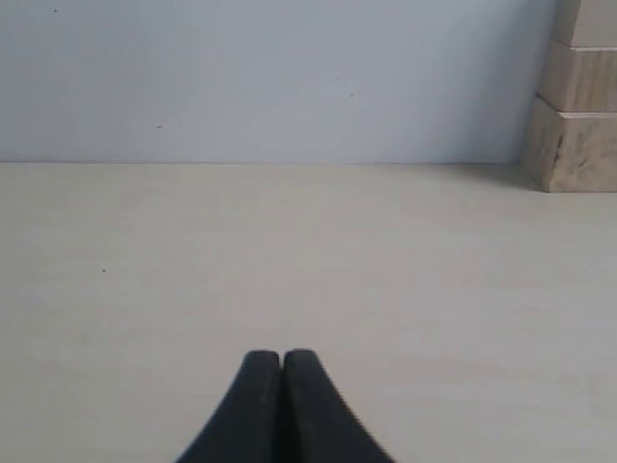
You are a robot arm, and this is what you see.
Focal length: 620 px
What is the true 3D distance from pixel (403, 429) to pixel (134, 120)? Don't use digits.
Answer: forty-five centimetres
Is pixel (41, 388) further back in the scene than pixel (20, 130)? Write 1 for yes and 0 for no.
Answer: 0
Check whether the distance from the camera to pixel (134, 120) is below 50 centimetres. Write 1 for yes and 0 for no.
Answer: 0
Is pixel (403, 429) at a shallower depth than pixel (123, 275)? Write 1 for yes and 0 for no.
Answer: 1
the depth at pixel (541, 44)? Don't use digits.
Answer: sixty-five centimetres
